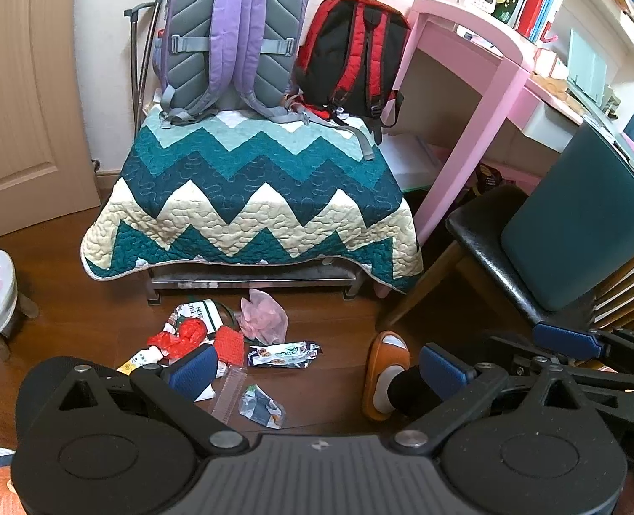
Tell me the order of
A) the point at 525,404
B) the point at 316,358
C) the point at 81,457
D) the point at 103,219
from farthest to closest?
the point at 316,358
the point at 103,219
the point at 525,404
the point at 81,457

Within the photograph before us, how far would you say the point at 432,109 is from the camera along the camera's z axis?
0.975 m

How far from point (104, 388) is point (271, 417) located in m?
0.657

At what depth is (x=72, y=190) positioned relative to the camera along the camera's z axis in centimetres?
80.7

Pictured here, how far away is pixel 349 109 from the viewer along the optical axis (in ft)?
2.687

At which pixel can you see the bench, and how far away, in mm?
(255,280), 772 mm

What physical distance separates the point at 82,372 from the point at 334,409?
72.8 cm

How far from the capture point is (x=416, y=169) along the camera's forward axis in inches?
36.74

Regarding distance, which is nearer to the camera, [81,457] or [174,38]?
[81,457]

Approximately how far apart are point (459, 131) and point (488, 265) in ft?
2.468

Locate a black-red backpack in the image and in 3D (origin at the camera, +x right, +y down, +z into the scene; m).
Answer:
[352, 58], at (0.092, -0.531, 0.717)

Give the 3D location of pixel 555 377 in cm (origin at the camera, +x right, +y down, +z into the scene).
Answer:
(7.4, 3.6, 7.2)

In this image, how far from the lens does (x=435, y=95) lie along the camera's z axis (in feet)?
3.050

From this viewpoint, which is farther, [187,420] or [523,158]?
[523,158]

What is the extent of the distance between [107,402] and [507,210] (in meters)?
0.776

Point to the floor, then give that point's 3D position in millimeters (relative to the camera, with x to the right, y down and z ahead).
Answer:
(91, 302), at (-634, 118, 713)

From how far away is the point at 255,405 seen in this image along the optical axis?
0.650 metres

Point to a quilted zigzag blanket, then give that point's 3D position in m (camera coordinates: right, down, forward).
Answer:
(247, 192), at (-0.127, -0.119, 0.561)

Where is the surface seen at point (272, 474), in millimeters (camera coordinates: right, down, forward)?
(-8, 40, 48)

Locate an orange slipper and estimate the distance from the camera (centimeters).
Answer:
[386, 361], 75.2 centimeters

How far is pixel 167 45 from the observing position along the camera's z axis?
0.536 meters

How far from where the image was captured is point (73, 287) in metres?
0.720
